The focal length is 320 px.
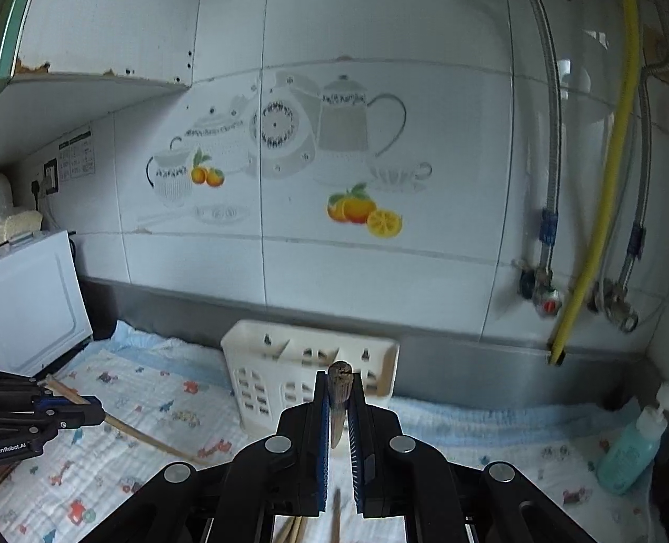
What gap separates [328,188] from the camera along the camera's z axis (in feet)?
1.375

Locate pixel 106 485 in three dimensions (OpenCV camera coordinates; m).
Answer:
(-0.288, 0.258, 0.260)

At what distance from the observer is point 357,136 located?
1.267 feet

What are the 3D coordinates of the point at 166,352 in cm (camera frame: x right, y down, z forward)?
(-31.3, 14.4, 53.0)

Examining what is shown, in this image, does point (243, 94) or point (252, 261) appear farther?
point (252, 261)

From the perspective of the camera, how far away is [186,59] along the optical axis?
38.3cm

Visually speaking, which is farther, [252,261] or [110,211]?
[110,211]

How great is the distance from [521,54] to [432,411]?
1.671 ft

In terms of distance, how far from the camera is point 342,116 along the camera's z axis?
382 millimetres

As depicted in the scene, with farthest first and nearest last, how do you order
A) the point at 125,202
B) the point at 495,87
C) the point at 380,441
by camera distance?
1. the point at 125,202
2. the point at 495,87
3. the point at 380,441

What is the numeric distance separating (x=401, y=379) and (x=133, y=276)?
21.66 inches

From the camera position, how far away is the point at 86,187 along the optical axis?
54.1 centimetres

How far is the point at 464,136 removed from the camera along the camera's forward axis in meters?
0.351

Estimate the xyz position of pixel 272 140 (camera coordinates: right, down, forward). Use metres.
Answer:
(-0.084, -0.182, 0.415)

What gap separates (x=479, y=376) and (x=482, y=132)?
1.083 ft

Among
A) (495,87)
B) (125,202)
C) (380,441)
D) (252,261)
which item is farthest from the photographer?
(125,202)

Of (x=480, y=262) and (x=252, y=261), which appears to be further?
(x=252, y=261)

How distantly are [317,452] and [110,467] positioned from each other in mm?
416

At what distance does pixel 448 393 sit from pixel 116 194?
0.692 m

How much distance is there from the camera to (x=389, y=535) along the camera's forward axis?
9.79 inches

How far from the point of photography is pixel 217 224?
0.482 meters

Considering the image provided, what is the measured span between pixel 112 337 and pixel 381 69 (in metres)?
0.703

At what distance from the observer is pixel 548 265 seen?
0.334m
